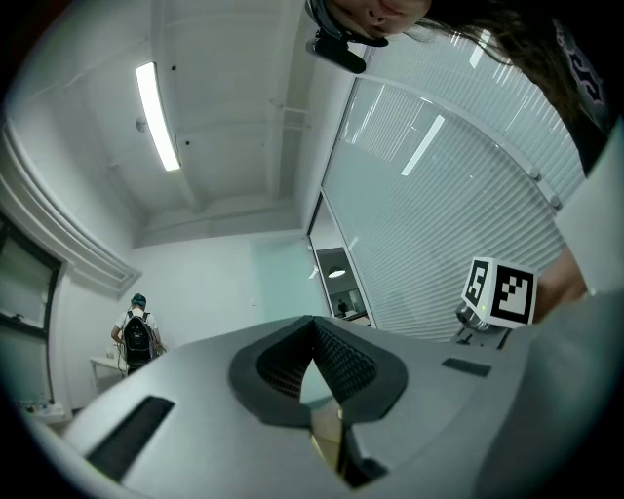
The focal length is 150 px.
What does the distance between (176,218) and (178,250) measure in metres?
0.77

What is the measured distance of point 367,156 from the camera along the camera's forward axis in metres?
0.84

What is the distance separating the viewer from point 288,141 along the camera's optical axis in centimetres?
201.3

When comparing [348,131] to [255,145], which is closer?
[348,131]

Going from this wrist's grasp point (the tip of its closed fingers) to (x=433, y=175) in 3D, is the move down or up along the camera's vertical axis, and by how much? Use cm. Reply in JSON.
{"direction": "up", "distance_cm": 35.3}

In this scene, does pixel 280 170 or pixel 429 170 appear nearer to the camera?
pixel 429 170

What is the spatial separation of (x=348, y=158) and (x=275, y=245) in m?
1.53

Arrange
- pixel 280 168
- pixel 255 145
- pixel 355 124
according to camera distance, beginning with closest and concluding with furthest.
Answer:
pixel 355 124 → pixel 255 145 → pixel 280 168

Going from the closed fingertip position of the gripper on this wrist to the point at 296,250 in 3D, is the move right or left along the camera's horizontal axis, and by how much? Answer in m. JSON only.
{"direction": "left", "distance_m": 0.222}

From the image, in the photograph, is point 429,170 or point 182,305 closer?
point 429,170

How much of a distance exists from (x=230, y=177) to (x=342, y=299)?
335.0 centimetres

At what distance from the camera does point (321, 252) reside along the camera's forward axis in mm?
2470

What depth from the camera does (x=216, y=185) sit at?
2.26 m

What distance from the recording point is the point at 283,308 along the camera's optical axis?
1734 millimetres

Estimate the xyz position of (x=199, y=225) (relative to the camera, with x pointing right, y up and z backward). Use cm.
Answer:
(-191.5, 36.4, -215.3)

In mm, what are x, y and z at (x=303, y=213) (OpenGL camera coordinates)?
(-123, 526, -2308)

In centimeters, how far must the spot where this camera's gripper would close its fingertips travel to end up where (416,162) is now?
78.1

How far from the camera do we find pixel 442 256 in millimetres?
498

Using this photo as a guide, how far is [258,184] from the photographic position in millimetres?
2568

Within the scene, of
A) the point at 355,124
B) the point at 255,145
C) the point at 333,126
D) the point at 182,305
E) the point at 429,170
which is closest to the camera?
the point at 429,170

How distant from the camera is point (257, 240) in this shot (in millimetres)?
2135

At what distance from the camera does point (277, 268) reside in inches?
77.61

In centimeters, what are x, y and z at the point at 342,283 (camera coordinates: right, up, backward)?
(74.0, -86.2, -338.7)

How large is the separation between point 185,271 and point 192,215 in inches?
43.44

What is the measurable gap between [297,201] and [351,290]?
2336 mm

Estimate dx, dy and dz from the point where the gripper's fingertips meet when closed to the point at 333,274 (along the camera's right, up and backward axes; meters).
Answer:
(0.530, -0.607, -3.350)

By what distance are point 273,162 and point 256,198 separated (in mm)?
825
